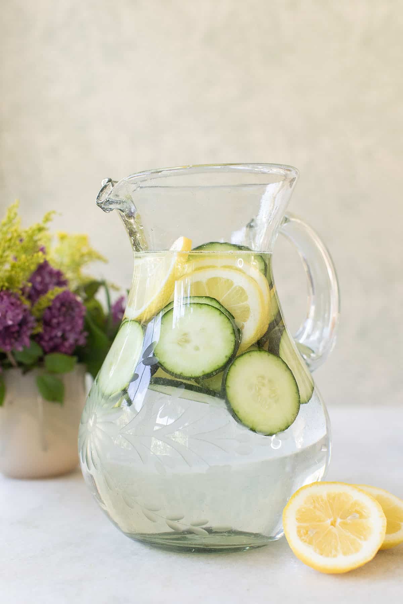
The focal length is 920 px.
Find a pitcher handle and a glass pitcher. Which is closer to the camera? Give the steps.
Pitcher handle: at (318, 292), depth ≈ 65.0 cm
Glass pitcher: at (209, 363), depth ≈ 52.6 cm
Compare the depths: 52.6 < 65.0
Closer: glass pitcher
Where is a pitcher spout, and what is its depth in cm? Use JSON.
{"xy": [124, 212], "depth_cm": 58.1}
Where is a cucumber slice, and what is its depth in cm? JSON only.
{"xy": [262, 392], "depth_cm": 53.1}
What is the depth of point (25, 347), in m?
0.754
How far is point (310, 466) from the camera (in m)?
0.556
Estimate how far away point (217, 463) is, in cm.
52.3
